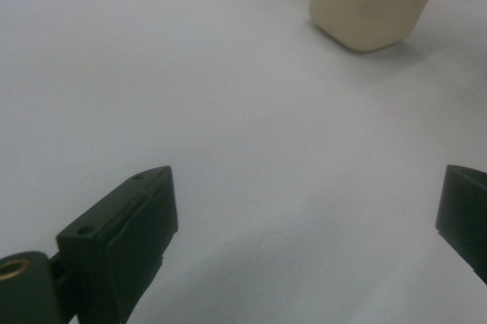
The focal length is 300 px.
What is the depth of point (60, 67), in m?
0.19
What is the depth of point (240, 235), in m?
0.14
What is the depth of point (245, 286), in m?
0.12
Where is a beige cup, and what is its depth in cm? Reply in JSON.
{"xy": [368, 21], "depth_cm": 22.9}
